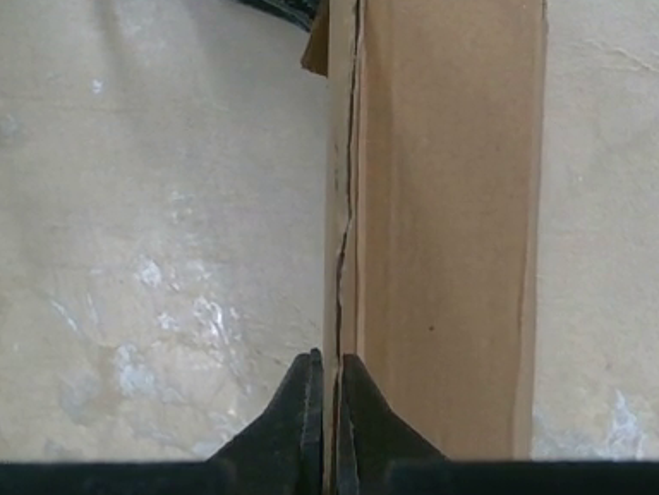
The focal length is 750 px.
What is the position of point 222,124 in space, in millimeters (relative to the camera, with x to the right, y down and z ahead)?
(-44, -51, 306)

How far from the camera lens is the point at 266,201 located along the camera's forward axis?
0.307 meters

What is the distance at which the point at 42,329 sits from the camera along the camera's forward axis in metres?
0.329

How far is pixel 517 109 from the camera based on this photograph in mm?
198

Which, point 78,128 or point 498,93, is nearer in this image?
point 498,93

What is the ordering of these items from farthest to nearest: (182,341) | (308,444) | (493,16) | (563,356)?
(182,341)
(563,356)
(493,16)
(308,444)

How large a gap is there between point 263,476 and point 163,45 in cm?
25.5

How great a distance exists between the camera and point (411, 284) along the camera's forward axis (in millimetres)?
200

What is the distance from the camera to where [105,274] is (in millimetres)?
321

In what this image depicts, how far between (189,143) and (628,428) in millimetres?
212

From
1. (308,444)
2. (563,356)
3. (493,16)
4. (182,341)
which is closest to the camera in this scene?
(308,444)

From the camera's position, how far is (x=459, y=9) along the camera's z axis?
19.7cm

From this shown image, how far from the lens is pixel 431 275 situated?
7.88 inches

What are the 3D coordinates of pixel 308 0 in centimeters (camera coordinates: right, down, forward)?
(-0.7, -8.3, 24.7)

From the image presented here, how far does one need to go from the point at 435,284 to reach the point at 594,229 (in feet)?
0.388

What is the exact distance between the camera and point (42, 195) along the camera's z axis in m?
0.321

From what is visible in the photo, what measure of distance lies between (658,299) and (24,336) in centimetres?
26.6

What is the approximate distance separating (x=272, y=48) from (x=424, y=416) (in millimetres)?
165

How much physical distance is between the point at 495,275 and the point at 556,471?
0.168 metres

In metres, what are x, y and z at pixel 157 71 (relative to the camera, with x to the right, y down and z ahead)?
(-0.071, -0.073, 0.307)

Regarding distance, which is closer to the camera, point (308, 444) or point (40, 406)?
point (308, 444)

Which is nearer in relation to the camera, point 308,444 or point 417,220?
point 308,444

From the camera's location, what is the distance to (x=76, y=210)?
0.320 m
